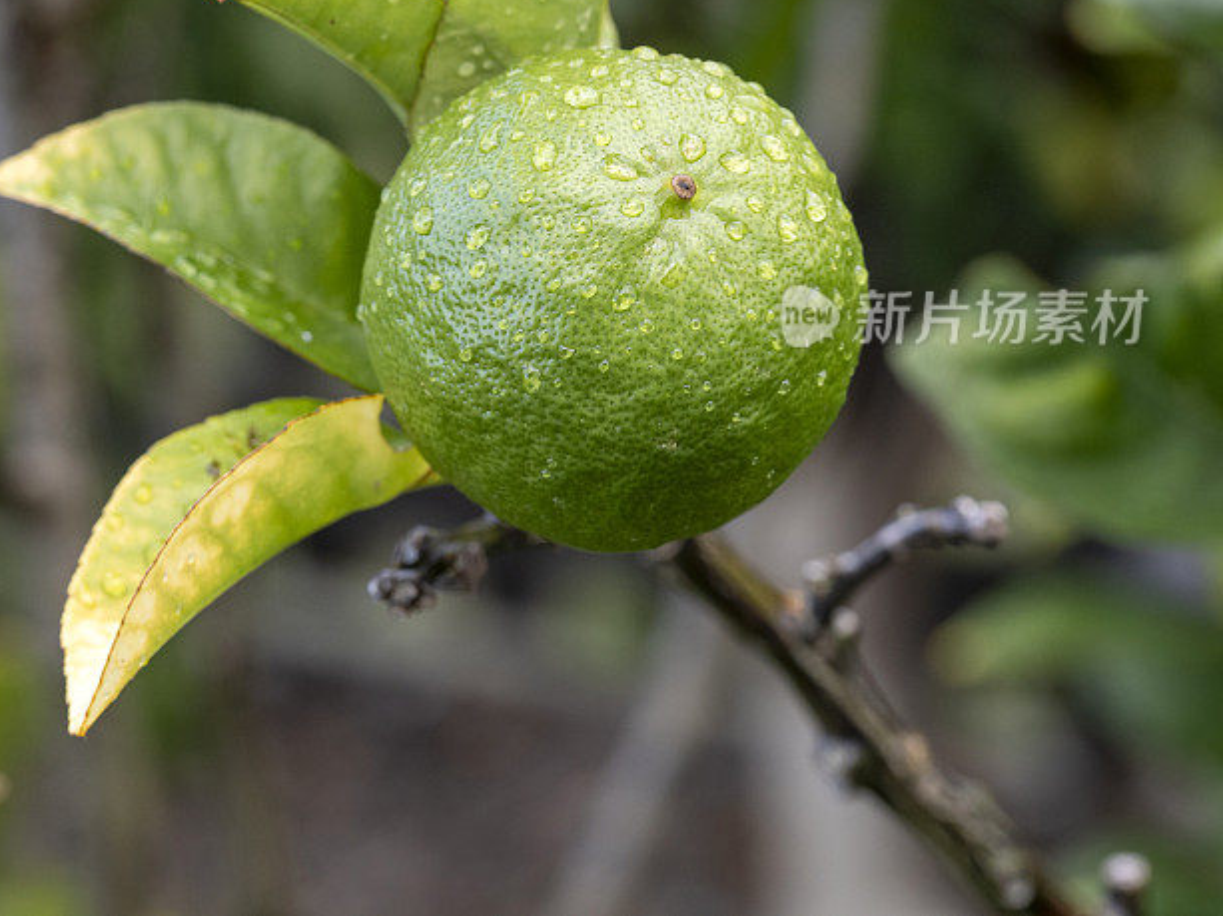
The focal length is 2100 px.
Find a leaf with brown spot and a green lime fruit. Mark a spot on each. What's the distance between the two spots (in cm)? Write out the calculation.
Leaf with brown spot: at (216, 523), depth ≈ 23.3 cm
Green lime fruit: at (615, 298), depth ≈ 23.2 cm
Gap in the image plane ≈ 5.1 cm
Depth gap = 23.3 - 23.2 = 0.1 cm
Distance = sqrt(gap in the image plane^2 + depth gap^2) = sqrt(5.1^2 + 0.1^2) = 5.1 cm
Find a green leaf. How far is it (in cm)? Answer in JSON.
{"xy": [220, 214], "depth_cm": 26.6}
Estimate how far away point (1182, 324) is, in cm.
37.2
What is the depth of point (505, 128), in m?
0.238
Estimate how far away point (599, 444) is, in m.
0.235
